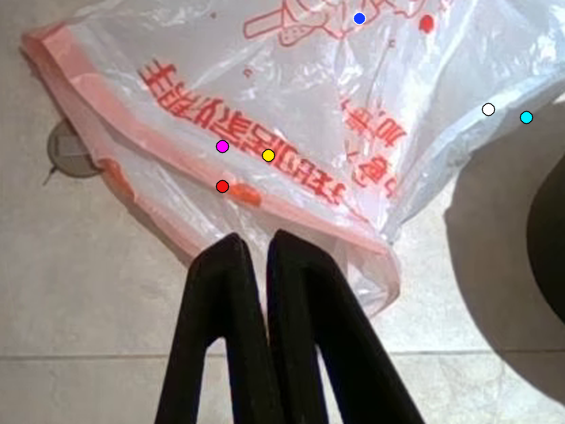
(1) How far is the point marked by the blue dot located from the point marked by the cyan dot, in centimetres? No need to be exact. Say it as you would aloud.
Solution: seventeen centimetres
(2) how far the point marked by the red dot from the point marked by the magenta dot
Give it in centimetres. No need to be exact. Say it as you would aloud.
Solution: four centimetres
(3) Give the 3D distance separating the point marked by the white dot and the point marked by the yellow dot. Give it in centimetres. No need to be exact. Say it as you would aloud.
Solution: nineteen centimetres
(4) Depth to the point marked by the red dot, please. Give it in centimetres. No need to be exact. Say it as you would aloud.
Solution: seventy-one centimetres
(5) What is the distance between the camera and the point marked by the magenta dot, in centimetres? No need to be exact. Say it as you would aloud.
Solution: seventy-two centimetres
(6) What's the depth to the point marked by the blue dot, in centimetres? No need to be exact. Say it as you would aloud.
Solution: seventy-seven centimetres
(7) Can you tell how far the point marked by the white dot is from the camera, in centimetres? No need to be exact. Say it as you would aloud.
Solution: seventy-six centimetres
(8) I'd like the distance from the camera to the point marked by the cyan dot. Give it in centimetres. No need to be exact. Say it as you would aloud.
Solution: eighty-one centimetres
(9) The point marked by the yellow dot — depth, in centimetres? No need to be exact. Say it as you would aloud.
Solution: seventy-two centimetres
